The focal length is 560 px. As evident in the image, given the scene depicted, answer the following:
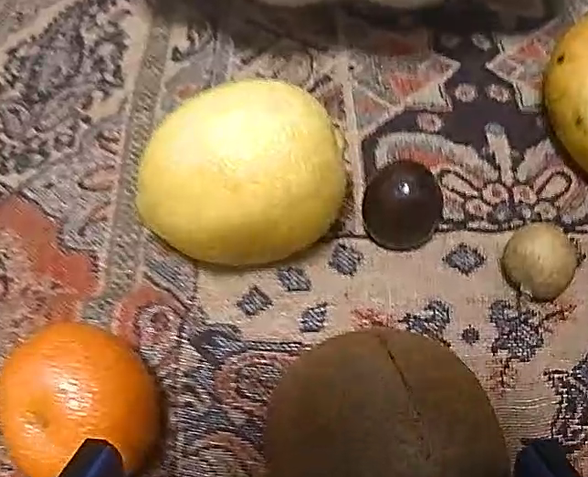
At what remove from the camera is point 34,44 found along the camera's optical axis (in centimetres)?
25.7

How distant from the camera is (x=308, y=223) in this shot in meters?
0.159

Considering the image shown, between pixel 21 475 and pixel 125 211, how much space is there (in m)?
0.099

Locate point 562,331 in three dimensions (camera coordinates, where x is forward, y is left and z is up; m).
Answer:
(0.158, -0.083, -0.028)

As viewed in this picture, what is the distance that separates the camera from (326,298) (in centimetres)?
17.4

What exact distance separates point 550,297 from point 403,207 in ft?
0.175

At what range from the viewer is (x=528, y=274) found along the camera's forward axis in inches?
6.15

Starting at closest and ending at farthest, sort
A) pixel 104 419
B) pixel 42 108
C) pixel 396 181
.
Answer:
pixel 104 419
pixel 396 181
pixel 42 108

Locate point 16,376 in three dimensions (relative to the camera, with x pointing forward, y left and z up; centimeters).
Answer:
(13.2, 7.3, -3.5)

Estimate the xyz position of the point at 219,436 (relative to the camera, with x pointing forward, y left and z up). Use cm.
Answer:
(15.4, 2.2, -5.7)

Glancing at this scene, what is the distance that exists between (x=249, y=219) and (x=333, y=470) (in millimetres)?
71

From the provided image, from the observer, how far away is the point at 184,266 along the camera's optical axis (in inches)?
7.23

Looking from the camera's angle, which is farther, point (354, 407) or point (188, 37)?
point (188, 37)

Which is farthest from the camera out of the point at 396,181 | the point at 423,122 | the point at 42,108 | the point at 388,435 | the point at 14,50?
the point at 14,50

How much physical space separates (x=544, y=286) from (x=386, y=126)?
0.279 feet

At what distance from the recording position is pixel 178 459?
15.1 centimetres

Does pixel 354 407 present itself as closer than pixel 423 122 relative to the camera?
Yes

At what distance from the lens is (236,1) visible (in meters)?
0.252

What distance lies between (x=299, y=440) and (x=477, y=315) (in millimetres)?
77

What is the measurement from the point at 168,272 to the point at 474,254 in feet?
0.330

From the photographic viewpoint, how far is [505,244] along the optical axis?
16.6cm

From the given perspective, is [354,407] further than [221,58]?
No

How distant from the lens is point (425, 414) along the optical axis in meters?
0.111
